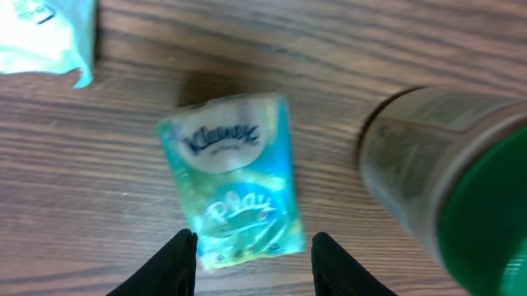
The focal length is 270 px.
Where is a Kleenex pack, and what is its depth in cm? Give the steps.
Location: (235, 185)
Edge pixels: (178, 191), (293, 168)
Size in pixels = √((293 − 178)² + (191 − 168)²) = 117 px
Real size ≈ 4.7 cm
Distance from the camera = focal length × real size / size in pixels = 270 × 4.7 / 117 = 10.8 cm
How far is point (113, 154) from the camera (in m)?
0.128
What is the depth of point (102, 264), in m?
0.147
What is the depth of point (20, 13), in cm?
8.7
